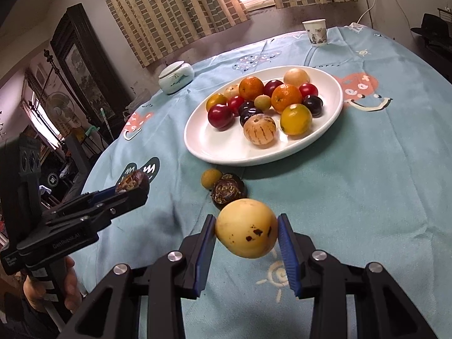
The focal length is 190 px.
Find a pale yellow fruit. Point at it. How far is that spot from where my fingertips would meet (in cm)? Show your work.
Where the fingertips would meet: at (249, 224), depth ≈ 12.9 cm
Pale yellow fruit: at (246, 228), depth ≈ 9.9 cm
Ahead = object depth - fingertip depth = 9.9 - 12.9 = -3.0 cm
Right of the fingertips ≈ -0.2 cm
Down from the fingertips ≈ -0.6 cm
Straight-line distance = √(ahead² + right² + down²) = √((-3.0)² + (-0.2)² + (-0.6)²) = 3.1 cm
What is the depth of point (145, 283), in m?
0.061
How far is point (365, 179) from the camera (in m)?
0.173
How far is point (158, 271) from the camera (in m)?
0.063
